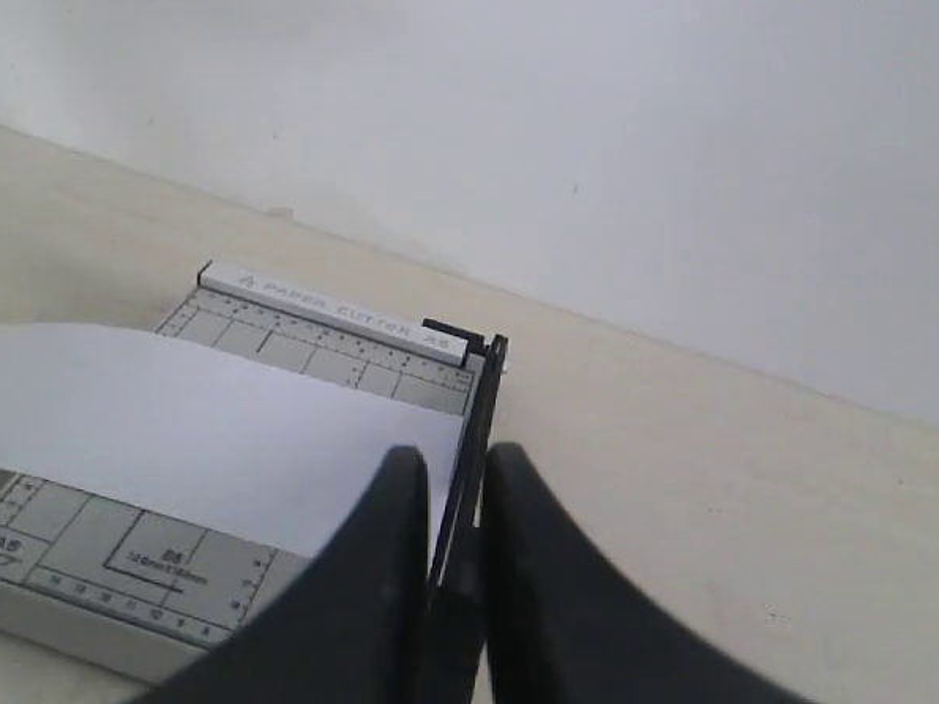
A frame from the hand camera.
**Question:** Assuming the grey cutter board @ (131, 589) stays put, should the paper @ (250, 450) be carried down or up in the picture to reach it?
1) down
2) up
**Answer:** 1) down

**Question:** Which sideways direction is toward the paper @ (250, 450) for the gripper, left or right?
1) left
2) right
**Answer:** 1) left

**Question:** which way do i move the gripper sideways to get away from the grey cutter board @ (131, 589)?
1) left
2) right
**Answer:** 2) right

